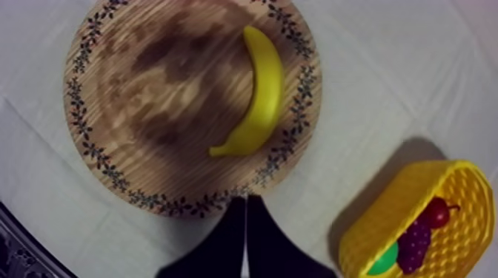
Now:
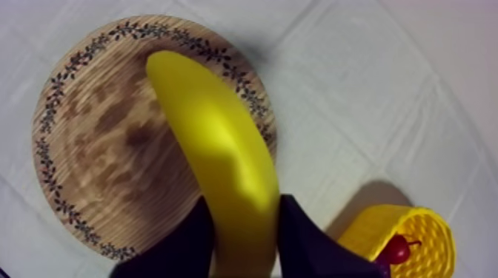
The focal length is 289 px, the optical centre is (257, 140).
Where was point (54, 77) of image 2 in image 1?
[91, 17]
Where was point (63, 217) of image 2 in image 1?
[90, 161]
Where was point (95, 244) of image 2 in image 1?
[123, 191]
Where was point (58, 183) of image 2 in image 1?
[87, 125]
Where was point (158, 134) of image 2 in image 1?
[199, 73]
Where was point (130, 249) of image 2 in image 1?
[161, 196]
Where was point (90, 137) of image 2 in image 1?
[126, 76]
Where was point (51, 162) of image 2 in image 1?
[82, 103]
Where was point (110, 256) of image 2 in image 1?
[139, 205]
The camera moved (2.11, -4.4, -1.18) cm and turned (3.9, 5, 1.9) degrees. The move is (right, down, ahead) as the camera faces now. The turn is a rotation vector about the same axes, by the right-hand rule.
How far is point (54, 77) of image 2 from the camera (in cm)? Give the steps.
Same point in image 1: (91, 17)
Lens distortion: too large to triangulate
Depth by eye ≈ 27.9 cm
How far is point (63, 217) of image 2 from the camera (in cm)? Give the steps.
Same point in image 1: (90, 161)
Lens distortion: too large to triangulate
Depth by eye ≈ 28.8 cm
